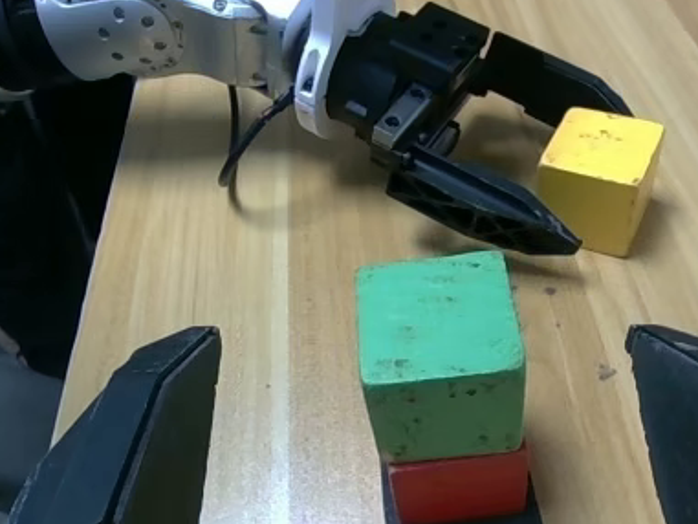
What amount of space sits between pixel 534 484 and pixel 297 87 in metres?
0.179

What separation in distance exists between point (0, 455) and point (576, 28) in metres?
0.434

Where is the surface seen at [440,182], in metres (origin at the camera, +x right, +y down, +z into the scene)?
(0.035, -0.030, 0.279)

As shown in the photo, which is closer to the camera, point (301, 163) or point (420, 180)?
point (420, 180)

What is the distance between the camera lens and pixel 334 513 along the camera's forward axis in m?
0.227

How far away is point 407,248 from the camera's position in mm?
310

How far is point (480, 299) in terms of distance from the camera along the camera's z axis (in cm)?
18.1

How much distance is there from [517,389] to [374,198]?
0.176 meters

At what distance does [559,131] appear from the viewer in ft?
0.952

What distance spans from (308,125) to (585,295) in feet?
0.437

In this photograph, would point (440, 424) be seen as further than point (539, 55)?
No

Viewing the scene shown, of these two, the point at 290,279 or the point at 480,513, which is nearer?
the point at 480,513

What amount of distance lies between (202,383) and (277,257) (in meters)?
0.203

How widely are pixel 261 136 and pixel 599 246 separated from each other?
0.596 ft

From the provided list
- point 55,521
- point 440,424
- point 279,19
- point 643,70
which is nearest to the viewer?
point 55,521

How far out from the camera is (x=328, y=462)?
0.241 meters

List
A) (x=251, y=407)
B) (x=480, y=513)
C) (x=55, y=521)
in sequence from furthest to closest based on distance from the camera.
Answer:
(x=251, y=407) → (x=480, y=513) → (x=55, y=521)

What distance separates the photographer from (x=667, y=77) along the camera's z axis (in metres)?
0.372

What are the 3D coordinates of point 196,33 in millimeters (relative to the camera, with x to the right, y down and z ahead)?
(-68, -101, 330)

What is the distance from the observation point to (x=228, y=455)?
247mm

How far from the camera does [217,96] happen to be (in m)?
0.415

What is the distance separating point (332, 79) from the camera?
299 mm

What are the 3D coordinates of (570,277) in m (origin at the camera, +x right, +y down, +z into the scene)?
(0.088, 0.007, 0.286)
